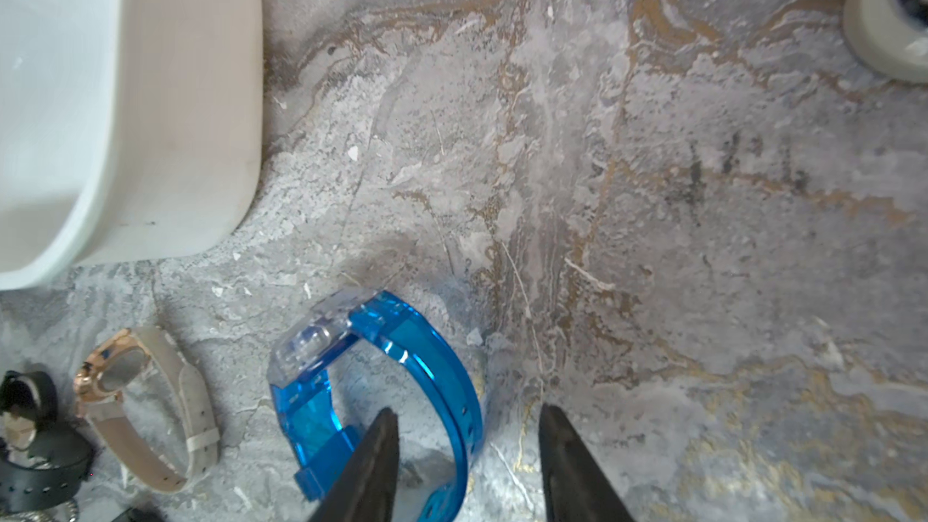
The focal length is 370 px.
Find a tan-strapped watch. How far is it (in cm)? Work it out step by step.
Pixel: (141, 346)
Edge pixels: (101, 345), (204, 474)
Size in the image = √((204 − 101)² + (474 − 345)²) = 165 px
Actual size ≈ 7.5 cm
Depth = focal length × actual size ÷ size in the image = 370 × 7.5 ÷ 165 = 16.8 cm
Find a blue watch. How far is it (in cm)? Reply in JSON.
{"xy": [357, 314], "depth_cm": 11.6}
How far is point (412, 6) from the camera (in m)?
0.153
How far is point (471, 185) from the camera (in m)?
0.140
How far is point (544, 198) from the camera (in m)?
0.131
